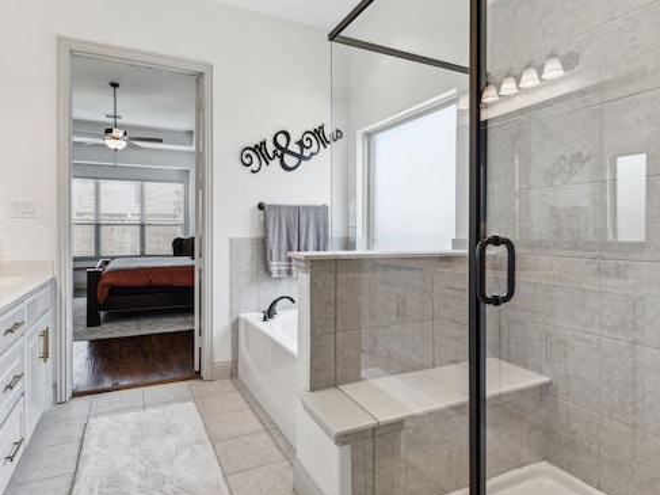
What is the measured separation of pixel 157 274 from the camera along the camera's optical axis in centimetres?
467

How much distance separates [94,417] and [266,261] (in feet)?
4.89

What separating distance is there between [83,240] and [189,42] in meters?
5.24

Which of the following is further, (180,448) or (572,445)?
(180,448)

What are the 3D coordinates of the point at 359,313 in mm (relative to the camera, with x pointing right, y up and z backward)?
(127, -288, -1745)

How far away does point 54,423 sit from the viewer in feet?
7.40

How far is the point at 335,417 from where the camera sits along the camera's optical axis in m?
1.47

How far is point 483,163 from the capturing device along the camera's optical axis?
1306mm

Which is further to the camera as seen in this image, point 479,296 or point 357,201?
point 357,201

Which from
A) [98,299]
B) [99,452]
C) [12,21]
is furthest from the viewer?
[98,299]

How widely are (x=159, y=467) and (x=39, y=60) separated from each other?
8.27 ft

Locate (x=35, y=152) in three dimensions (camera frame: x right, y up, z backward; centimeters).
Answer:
(-188, 61, -243)

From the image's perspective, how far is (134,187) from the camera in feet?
23.3

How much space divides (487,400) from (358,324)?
0.58 m

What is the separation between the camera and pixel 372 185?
2034mm

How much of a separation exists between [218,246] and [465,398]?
2.12 meters

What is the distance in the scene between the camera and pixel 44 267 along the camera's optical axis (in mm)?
2462

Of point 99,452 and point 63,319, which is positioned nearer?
point 99,452

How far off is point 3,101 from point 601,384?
3395 mm

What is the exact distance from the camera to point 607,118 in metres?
1.32

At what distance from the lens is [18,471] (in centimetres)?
181

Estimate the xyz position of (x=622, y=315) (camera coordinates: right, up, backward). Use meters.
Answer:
(0.96, -0.22, -1.35)

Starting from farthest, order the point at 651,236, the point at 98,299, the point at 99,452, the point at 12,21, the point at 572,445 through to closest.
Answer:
the point at 98,299
the point at 12,21
the point at 99,452
the point at 572,445
the point at 651,236
